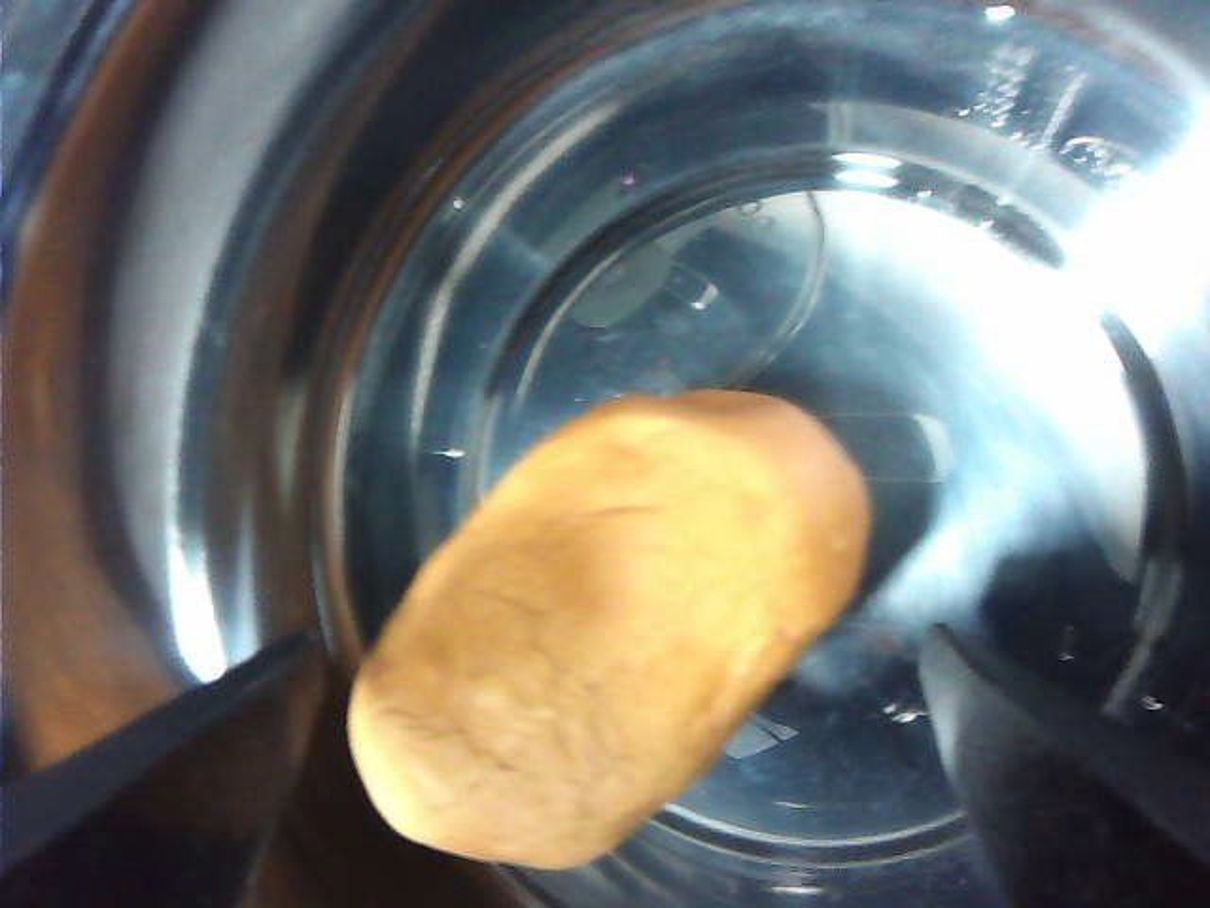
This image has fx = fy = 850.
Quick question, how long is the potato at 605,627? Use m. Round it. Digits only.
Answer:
0.08
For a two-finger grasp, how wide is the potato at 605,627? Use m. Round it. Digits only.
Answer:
0.05
